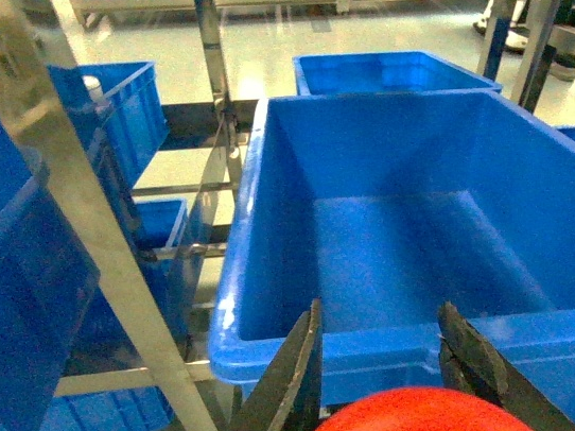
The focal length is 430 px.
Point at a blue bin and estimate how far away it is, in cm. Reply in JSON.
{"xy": [390, 71], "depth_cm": 103.6}
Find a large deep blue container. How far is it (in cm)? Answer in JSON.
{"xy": [45, 273], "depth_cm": 40.1}
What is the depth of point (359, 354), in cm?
22.4
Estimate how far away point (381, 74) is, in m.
1.036
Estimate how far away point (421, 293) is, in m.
0.535
